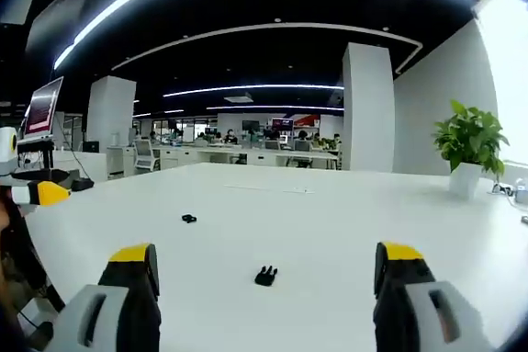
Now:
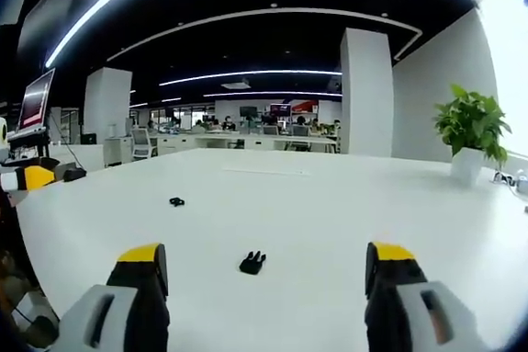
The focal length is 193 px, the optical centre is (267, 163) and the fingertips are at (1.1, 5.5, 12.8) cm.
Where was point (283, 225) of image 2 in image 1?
[291, 241]
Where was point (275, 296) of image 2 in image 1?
[287, 305]
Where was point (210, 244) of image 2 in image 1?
[224, 260]
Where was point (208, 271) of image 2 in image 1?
[224, 284]
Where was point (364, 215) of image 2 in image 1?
[366, 231]
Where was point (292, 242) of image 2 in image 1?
[300, 256]
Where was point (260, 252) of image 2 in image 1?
[272, 267]
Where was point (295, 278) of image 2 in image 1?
[304, 289]
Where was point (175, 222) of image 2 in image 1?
[187, 238]
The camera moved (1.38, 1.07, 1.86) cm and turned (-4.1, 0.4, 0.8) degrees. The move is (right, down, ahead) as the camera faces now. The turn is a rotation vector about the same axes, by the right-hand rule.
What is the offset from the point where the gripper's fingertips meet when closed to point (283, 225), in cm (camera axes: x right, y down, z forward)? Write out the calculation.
Same point in image 1: (291, 241)
Lens distortion: small
Without the rotation = (291, 241) rotated by (4.1, -0.4, -0.8) degrees = (290, 225)
Disparity in x = 290 - 283 = 7 px, too small to triangulate
Estimated depth ~ 27.2 cm
Right of the camera ~ 2.3 cm
Down from the camera ~ 9.1 cm
Offset = (right, down, depth) - fingertips = (2.3, 9.1, 27.2) - (1.1, 5.5, 12.8) = (1.2, 3.6, 14.4) cm
Between the fingers? no
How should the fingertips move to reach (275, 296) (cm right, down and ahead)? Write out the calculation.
Same point in image 1: (287, 305)
Lens distortion: too large to triangulate
Estimated depth ~ 13.8 cm
Right of the camera ~ 0.7 cm
Down from the camera ~ 11.5 cm
Offset = (right, down, depth) - fingertips = (0.7, 11.5, 13.8) - (1.1, 5.5, 12.8) = (-0.4, 6.0, 1.0) cm
Between the fingers? no
